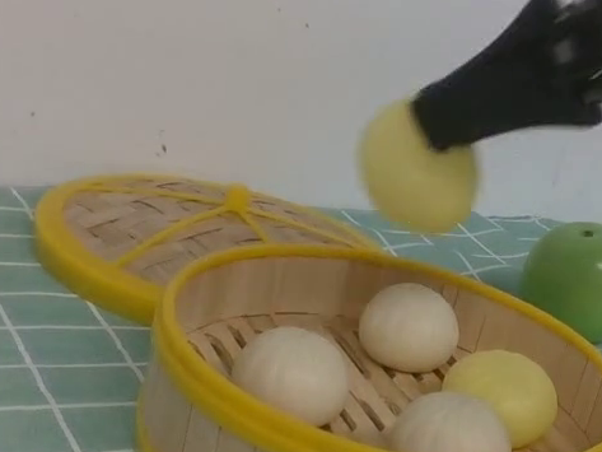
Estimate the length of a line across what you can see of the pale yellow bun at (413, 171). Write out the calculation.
True size ~ 6.0 cm
Edges: (363, 135), (470, 212)
Size in the image = sqrt((470 - 363)**2 + (212 - 135)**2) = 132 px
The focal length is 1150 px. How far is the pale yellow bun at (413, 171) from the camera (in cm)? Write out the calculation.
Depth = focal length * true size / size in the image = 1150 * 6.0 / 132 = 52.3 cm
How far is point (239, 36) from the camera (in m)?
0.760
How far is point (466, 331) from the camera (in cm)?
61.4
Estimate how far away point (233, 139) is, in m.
0.796
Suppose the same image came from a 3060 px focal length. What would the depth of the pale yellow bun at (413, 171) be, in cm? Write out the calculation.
Depth = focal length * true size / size in the image = 3060 * 6.0 / 132 = 139.1 cm
